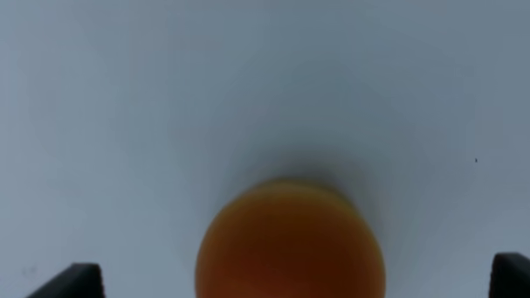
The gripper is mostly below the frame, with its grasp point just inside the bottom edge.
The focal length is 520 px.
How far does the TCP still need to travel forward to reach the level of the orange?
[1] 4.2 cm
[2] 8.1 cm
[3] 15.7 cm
[1]

